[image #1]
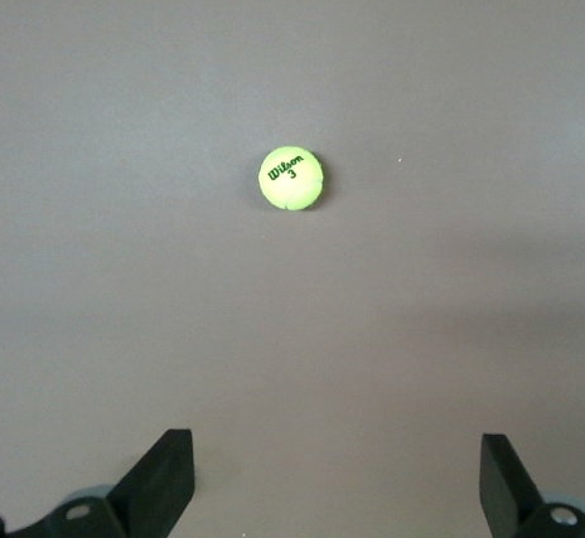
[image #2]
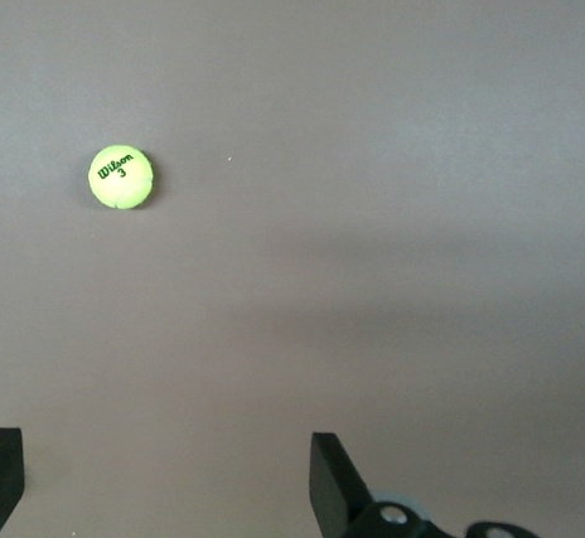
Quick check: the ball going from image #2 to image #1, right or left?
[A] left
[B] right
B

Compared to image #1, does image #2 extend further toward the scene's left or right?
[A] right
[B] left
A

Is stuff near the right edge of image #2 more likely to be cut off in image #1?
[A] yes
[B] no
A

